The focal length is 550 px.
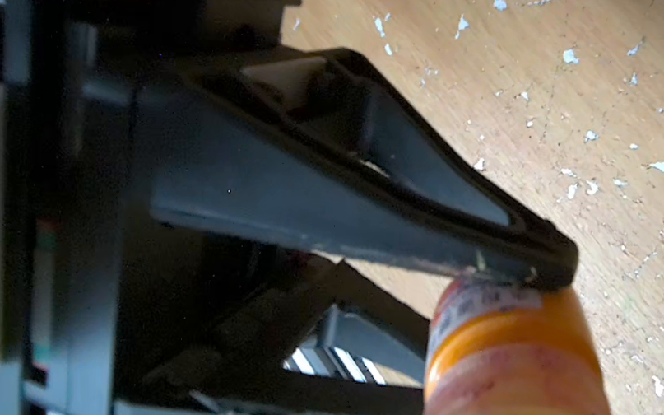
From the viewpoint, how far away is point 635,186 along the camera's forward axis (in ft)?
0.82

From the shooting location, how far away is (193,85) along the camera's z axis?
3.95 inches

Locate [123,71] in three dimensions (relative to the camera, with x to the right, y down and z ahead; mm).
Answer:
(-32, -22, 104)

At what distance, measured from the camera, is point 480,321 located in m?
0.10

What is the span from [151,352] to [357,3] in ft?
0.86

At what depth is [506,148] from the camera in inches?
11.57

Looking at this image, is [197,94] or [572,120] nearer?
[197,94]

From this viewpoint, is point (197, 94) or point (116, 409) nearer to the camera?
point (197, 94)

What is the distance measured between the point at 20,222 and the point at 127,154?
0.03 metres

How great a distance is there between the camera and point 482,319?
0.10m

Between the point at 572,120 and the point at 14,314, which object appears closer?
the point at 14,314

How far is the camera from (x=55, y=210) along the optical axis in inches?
4.65

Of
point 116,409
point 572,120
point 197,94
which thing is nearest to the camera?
point 197,94

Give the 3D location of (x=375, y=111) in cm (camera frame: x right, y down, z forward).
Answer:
(1.1, -2.2, 13.6)

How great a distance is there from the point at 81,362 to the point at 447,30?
24.2 centimetres

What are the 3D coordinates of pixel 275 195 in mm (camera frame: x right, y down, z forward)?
(-8, -2, 103)

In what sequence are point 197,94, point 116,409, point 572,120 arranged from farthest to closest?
point 572,120 → point 116,409 → point 197,94

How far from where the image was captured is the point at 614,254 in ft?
0.86

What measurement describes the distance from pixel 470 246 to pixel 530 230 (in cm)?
1.6

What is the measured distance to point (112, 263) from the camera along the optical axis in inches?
4.52

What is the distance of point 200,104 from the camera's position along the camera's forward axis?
0.326 feet

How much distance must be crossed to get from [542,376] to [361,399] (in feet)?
0.17
